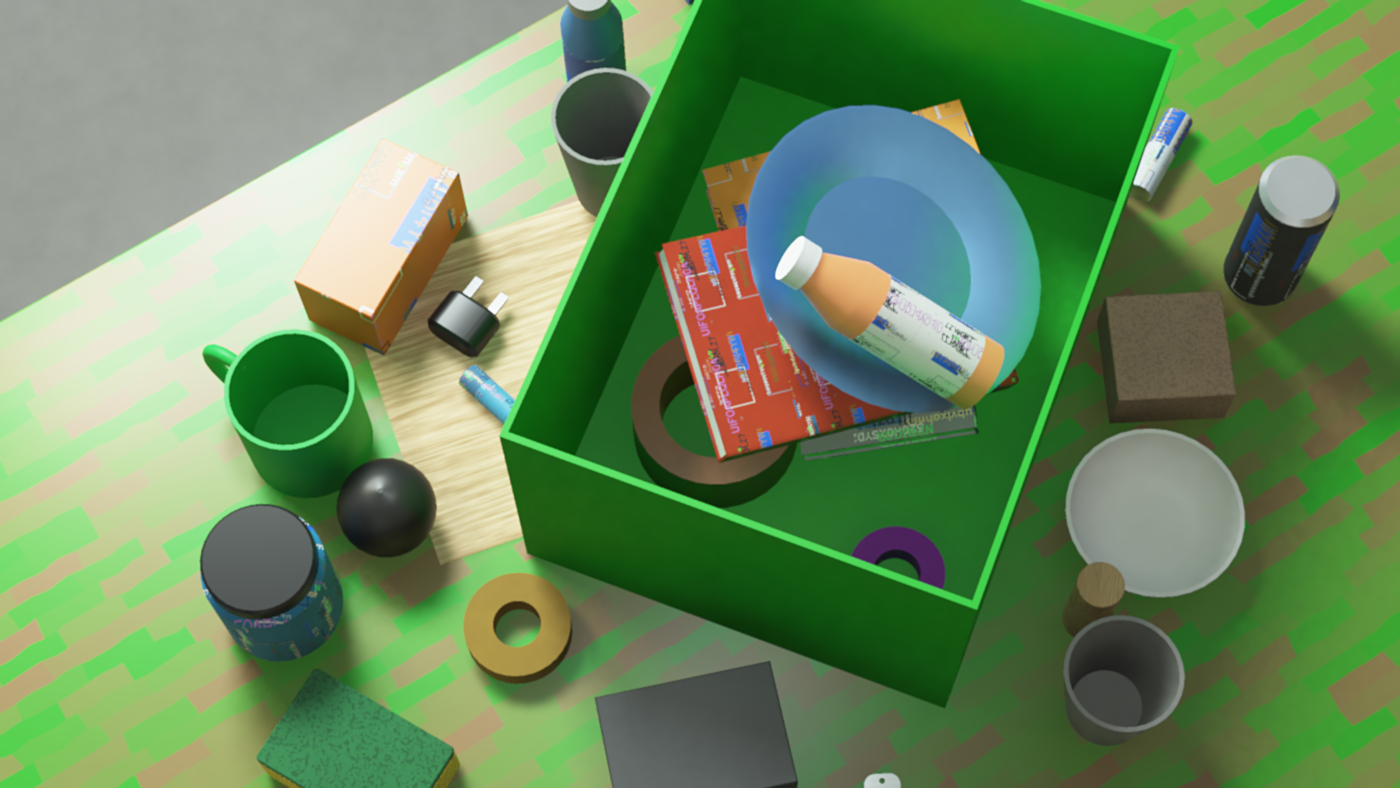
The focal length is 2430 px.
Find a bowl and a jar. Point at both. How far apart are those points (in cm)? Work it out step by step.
Bowl: pixel (1156, 511), depth ≈ 165.2 cm
Jar: pixel (271, 582), depth ≈ 153.5 cm
Gap across the image ≈ 58.3 cm
Depth gap = 165.2 − 153.5 = 11.7 cm
Distance = √(gap across the image² + depth gap²) = √(58.3² + 11.7²) = 59.5 cm
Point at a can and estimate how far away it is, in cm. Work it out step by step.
Position in the image: (1281, 230)
Edges: (1245, 213), (1315, 248)
Apparent span = √((1315 − 1245)² + (248 − 213)²) = 78 px
Real span ≈ 5.2 cm
Depth = focal length × real span ÷ apparent span = 2430 × 5.2 ÷ 78 = 162.0 cm
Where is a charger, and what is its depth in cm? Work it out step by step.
Position in the image: (466, 320)
Edges: (446, 296), (494, 334)
Apparent span = √((494 − 446)² + (334 − 296)²) = 61 px
Real span ≈ 4.3 cm
Depth = focal length × real span ÷ apparent span = 2430 × 4.3 ÷ 61 = 171.3 cm
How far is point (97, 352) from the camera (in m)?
1.71
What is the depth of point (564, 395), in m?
1.57
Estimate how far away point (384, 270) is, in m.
1.66
